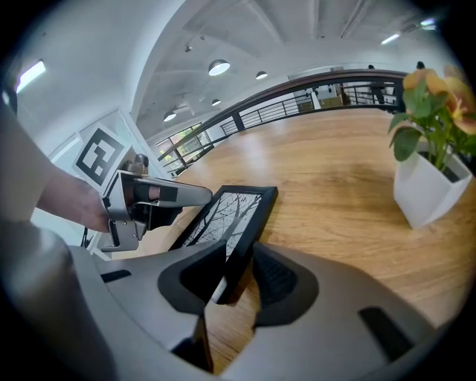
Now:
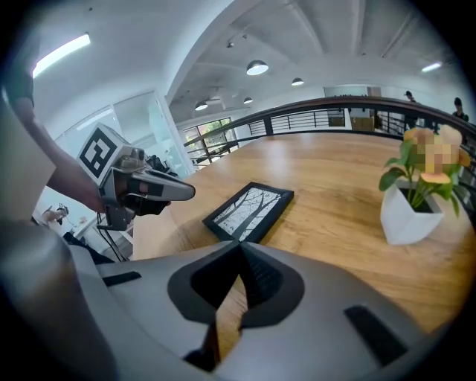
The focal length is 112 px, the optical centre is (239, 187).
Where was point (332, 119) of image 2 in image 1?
[301, 105]
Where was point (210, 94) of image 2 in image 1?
[176, 102]
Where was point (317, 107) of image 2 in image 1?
[285, 92]
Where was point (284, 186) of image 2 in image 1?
[264, 182]
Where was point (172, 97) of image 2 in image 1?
[137, 112]
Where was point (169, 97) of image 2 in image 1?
[135, 113]
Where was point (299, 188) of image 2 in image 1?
[283, 181]
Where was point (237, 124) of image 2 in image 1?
[208, 126]
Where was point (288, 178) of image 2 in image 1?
[268, 171]
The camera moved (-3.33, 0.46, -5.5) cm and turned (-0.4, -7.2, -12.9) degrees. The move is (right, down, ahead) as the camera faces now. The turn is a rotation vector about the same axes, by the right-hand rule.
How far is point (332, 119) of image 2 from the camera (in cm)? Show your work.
In image 1: (301, 105)
Lens distortion: too large to triangulate
Depth by eye: about 345.6 cm
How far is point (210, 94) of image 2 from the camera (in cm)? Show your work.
In image 1: (176, 102)
Lens distortion: too large to triangulate
Depth by eye: about 377.9 cm
